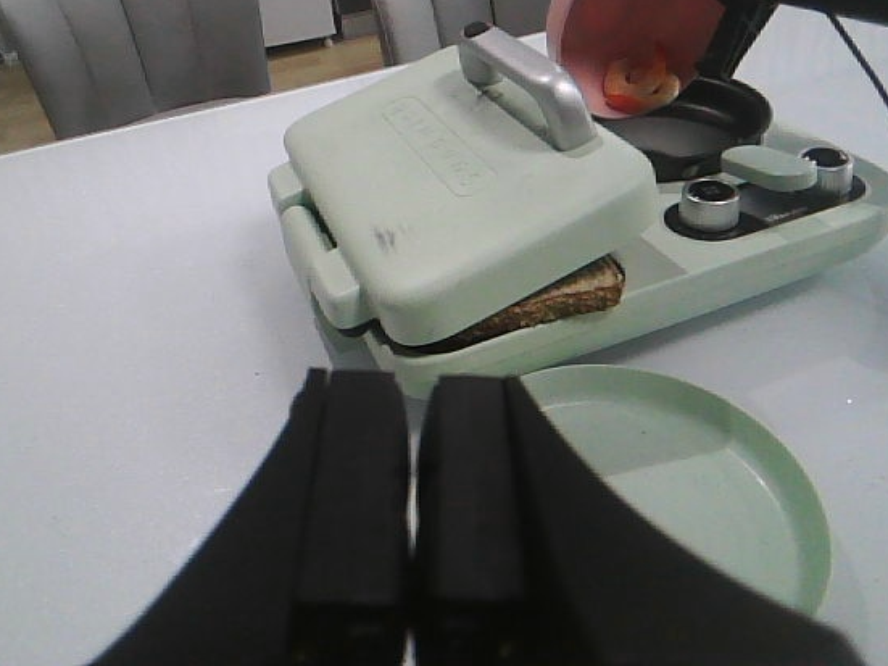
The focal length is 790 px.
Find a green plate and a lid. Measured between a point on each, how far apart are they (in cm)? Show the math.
Green plate: pixel (672, 447), depth ≈ 40.5 cm
Lid: pixel (447, 205), depth ≈ 43.1 cm
Offset in the image plane ≈ 16.9 cm
Depth offset = 43.1 - 40.5 = 2.6 cm
Distance = sqrt(offset in the image plane^2 + depth offset^2) = sqrt(16.9^2 + 2.6^2) = 17.1 cm
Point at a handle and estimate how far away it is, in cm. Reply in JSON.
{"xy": [490, 54], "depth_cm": 47.5}
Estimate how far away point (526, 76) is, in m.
0.438
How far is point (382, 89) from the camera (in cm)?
56.8
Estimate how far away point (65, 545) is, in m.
0.400
